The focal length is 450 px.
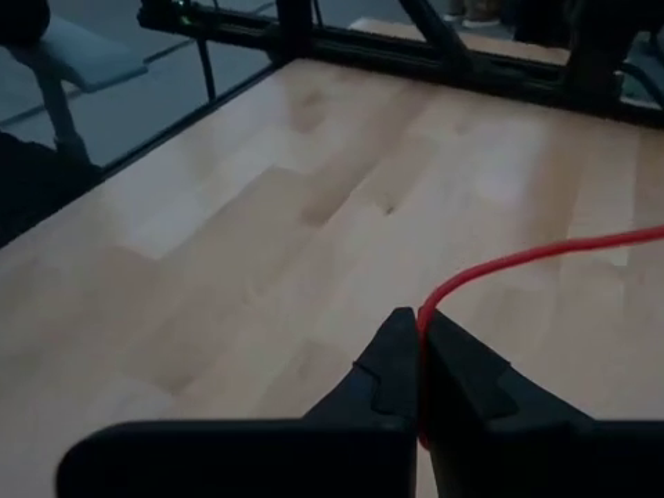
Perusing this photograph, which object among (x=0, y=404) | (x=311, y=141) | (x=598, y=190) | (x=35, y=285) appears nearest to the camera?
(x=0, y=404)

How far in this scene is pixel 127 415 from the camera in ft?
0.81

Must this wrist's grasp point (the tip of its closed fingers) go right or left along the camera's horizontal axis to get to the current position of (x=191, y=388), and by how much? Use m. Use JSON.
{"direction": "left", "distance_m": 0.098}

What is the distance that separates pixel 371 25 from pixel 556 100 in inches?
11.99

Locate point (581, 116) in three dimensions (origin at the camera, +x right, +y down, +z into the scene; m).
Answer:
(0.264, -0.140, 0.450)

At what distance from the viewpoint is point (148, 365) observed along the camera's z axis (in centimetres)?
26.7

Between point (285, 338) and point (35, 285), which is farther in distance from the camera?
point (35, 285)

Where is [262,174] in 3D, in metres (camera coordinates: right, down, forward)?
(-0.060, -0.065, 0.402)

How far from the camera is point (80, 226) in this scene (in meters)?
0.36

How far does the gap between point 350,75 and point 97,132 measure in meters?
0.28

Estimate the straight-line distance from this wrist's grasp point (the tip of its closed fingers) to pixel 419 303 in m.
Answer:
0.18

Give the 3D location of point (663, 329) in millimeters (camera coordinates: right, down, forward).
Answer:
(205, 50, 258)

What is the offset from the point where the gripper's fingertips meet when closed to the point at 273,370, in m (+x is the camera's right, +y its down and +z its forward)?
(-0.054, 0.050, 0.152)

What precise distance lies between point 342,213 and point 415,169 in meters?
0.09

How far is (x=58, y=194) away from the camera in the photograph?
393 millimetres

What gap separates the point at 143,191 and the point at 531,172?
33.6 cm

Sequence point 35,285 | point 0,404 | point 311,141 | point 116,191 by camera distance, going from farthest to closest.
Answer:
1. point 311,141
2. point 116,191
3. point 35,285
4. point 0,404

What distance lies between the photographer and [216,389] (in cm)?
25.3

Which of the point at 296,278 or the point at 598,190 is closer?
the point at 296,278

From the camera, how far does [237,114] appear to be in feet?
1.60

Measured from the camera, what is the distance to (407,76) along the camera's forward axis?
53.5 centimetres

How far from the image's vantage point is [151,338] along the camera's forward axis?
0.925 ft

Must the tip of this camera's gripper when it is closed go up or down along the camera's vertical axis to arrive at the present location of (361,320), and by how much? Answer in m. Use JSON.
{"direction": "down", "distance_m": 0.025}

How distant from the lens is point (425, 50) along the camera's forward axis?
1.755 ft

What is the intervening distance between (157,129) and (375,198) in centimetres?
24.6

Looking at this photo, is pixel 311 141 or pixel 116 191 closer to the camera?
pixel 116 191

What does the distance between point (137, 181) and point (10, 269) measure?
11.6 centimetres
